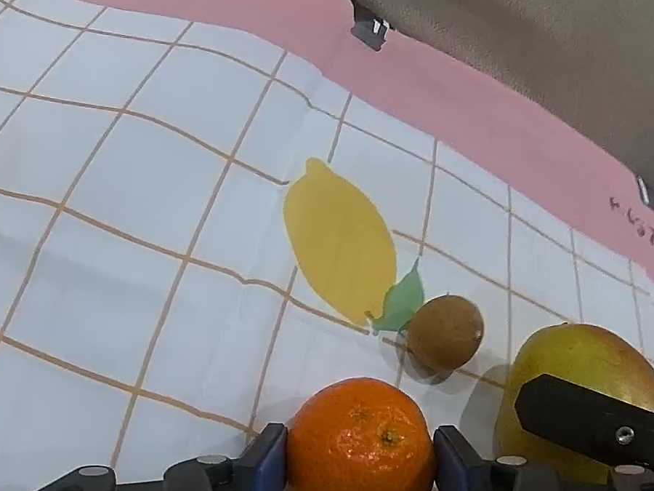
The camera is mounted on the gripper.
Q: Would the small brown kiwi at 442,337 go between two walls 6cm apart? Yes or no?
A: yes
